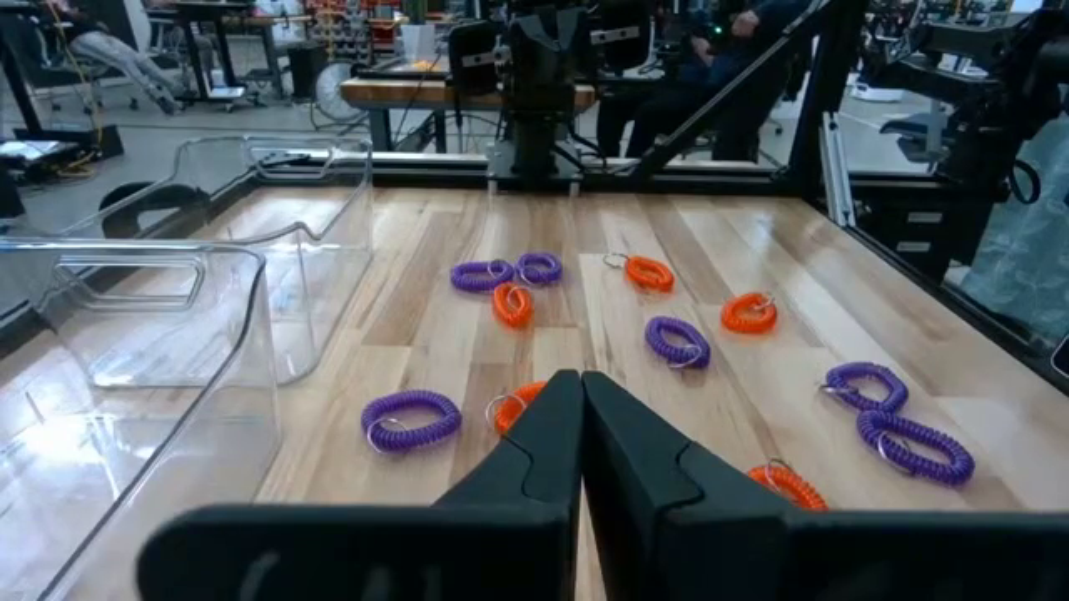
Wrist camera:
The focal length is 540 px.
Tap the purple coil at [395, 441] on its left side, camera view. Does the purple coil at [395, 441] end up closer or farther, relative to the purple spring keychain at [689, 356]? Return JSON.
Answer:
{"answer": "closer"}
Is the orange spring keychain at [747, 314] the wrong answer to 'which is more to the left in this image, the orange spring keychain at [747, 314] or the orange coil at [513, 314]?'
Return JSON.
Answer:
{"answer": "yes"}
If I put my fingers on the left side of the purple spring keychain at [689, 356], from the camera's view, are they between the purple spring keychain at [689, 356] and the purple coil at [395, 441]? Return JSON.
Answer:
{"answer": "yes"}
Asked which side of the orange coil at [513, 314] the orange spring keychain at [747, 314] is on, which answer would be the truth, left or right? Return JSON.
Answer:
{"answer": "right"}
